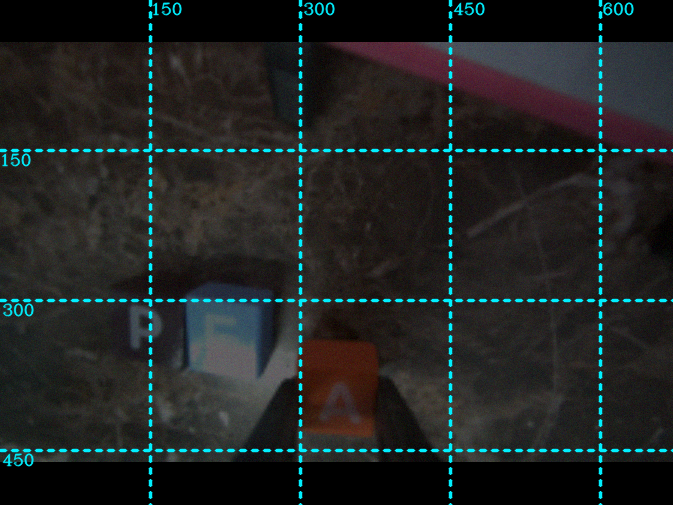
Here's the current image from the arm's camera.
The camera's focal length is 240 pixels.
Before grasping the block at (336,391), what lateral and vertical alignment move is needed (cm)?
right 0.1 centimetres; up 1.0 centimetres

